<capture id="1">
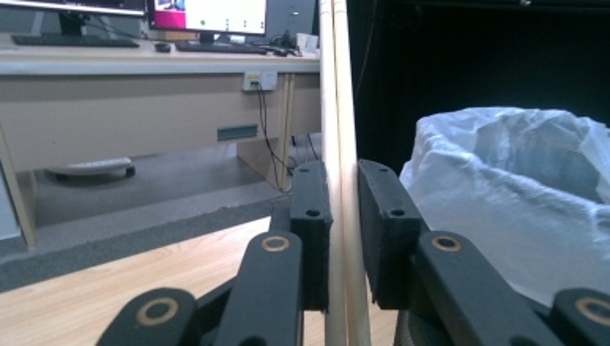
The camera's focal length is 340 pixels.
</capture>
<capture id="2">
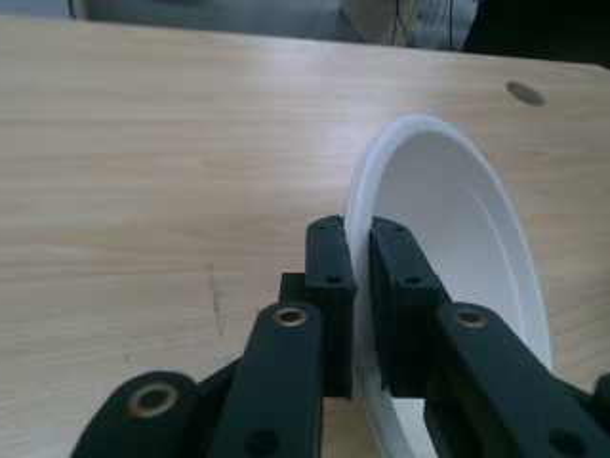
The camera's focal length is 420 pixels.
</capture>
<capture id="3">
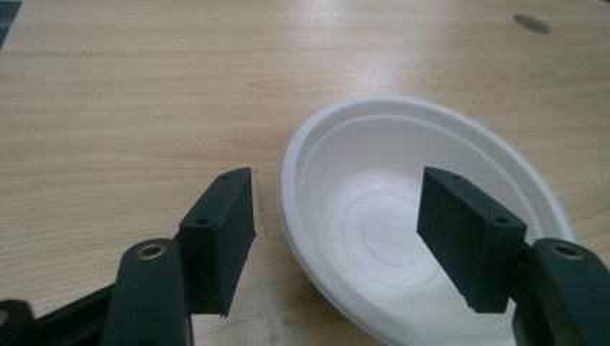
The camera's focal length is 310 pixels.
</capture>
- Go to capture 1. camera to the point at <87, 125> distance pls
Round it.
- 1.3 m
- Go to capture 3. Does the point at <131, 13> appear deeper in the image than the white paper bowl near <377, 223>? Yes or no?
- yes
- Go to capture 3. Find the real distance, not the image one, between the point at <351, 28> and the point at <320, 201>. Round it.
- 0.2 m
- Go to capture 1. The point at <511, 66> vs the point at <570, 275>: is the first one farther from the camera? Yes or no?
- yes
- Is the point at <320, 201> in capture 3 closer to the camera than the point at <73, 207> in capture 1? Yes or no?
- yes
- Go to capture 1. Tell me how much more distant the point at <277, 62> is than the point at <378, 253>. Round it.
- 1.6 m
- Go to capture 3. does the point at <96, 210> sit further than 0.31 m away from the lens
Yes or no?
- no
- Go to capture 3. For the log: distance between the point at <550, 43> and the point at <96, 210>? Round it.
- 0.5 m
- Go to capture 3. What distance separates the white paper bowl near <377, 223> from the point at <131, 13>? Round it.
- 0.3 m
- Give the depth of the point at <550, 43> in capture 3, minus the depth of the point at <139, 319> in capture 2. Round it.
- 0.2 m
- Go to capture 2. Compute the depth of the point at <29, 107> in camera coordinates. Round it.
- 0.3 m
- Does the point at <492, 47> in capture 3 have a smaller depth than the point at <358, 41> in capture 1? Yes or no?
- yes
